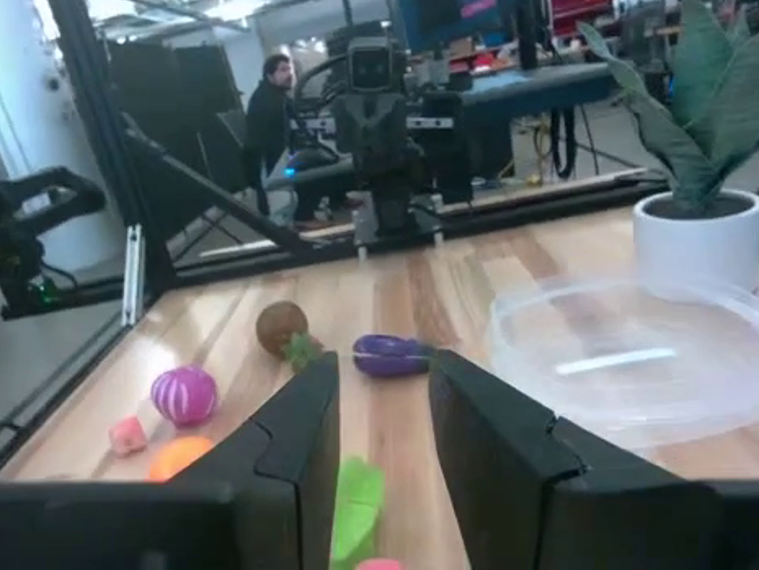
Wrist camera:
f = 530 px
To push the magenta white-striped ball away from the purple eggplant, which side of the magenta white-striped ball does my hand go on, left or right, from the camera's view? Return JSON.
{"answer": "right"}
Does moving the purple eggplant a short way to the left in the image take it farther from the magenta white-striped ball? Return JSON.
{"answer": "no"}
